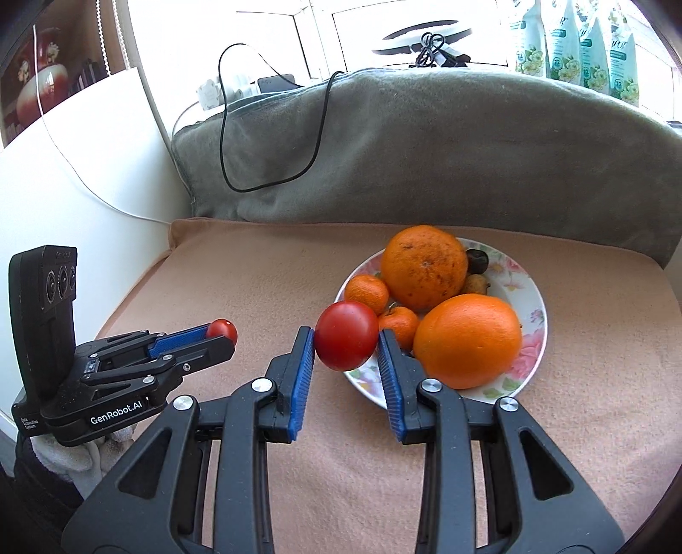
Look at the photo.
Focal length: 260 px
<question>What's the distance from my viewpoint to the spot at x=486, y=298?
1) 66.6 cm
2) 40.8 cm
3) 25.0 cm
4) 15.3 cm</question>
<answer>4</answer>
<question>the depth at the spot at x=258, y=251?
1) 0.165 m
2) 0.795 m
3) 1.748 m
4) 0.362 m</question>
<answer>4</answer>
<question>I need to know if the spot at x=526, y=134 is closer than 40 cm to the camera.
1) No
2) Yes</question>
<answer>2</answer>
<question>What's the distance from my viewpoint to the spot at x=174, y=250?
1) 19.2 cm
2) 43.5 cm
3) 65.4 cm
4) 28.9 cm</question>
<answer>2</answer>
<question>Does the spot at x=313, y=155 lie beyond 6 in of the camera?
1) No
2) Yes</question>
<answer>2</answer>
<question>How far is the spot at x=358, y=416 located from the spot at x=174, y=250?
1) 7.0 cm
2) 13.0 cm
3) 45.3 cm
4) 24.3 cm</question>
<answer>3</answer>
